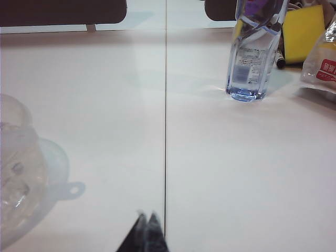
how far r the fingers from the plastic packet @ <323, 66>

The gap from the gripper tips to the plastic packet @ <323, 66> is around 35.2 centimetres.

